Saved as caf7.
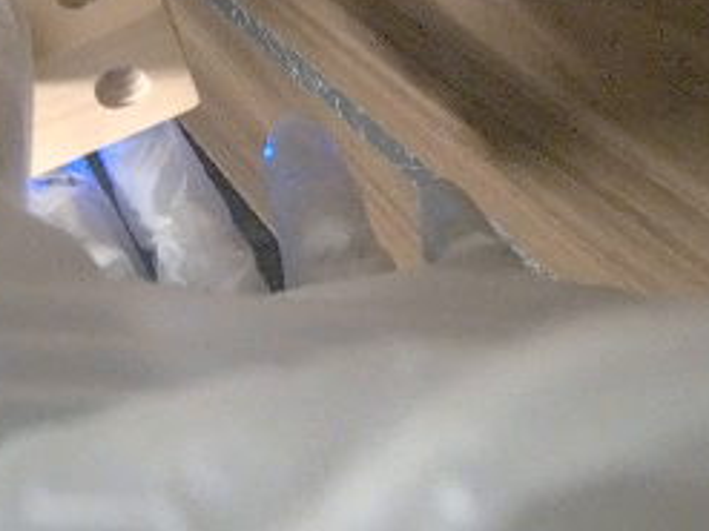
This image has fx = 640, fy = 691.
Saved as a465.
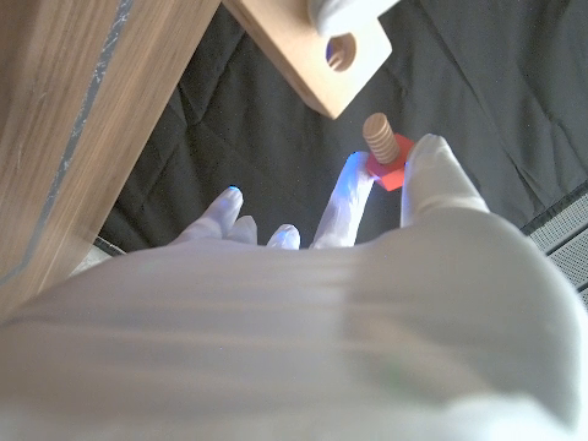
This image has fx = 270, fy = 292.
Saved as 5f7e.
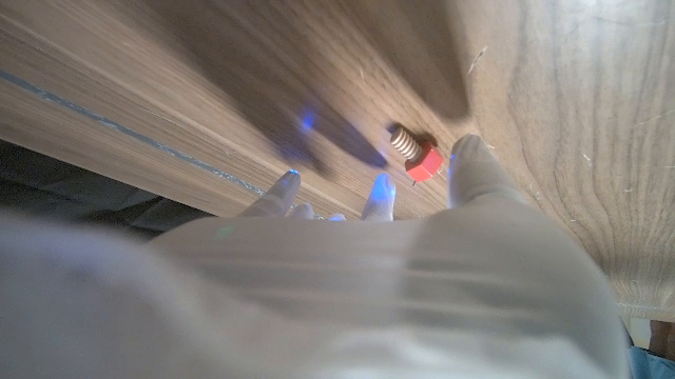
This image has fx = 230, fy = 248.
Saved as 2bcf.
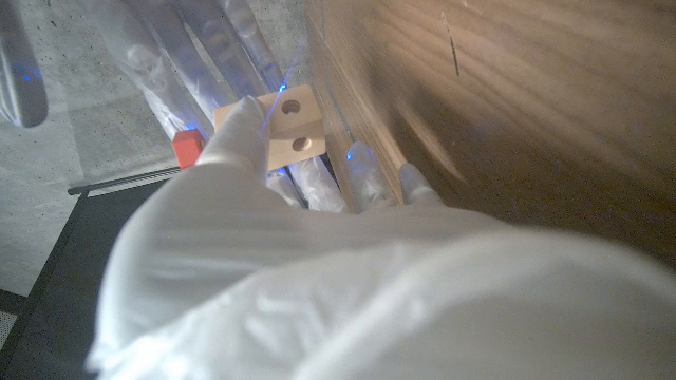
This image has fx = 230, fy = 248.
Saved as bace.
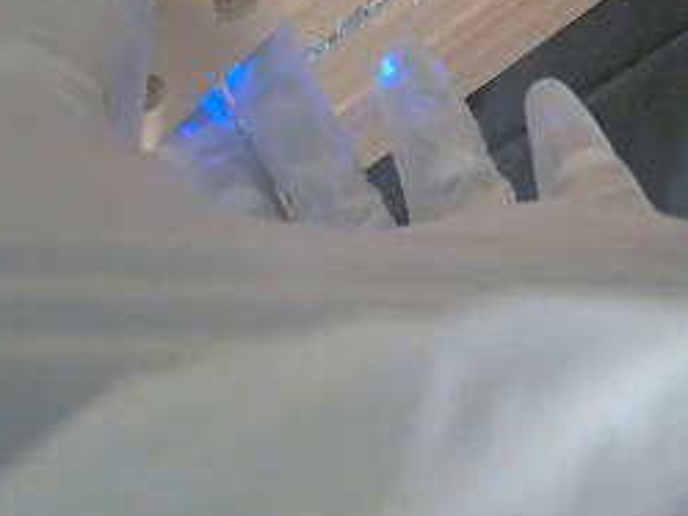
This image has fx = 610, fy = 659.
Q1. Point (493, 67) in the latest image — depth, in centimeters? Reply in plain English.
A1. I'd say 52.6cm.

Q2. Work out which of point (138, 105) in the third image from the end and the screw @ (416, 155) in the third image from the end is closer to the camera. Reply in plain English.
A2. The screw @ (416, 155) in the third image from the end is nearer the lens.

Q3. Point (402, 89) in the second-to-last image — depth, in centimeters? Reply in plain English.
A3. 21.0cm, roughly.

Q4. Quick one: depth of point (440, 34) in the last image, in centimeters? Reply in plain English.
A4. Close to 40.4cm.

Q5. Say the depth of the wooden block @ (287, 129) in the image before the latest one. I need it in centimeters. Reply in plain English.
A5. That's 12.8cm.

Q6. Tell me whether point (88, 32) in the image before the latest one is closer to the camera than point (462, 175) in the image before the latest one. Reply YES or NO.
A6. NO

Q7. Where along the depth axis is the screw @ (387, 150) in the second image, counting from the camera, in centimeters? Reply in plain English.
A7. Somewhere near 11.4cm.

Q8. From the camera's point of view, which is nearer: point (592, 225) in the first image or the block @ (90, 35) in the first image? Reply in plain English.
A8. The block @ (90, 35) in the first image.

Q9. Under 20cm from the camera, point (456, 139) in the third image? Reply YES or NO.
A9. YES

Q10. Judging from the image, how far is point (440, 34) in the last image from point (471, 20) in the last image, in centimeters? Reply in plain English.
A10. ~2.4cm

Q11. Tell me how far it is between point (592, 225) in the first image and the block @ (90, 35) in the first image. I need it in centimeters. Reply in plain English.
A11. Looks like 15.1cm.

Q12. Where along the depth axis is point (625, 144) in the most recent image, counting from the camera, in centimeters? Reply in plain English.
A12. 53.2cm or so.

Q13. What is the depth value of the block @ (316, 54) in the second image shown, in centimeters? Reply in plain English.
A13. It's roughly 9.1cm from the lens.

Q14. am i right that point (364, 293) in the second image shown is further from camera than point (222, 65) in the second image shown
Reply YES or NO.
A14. NO

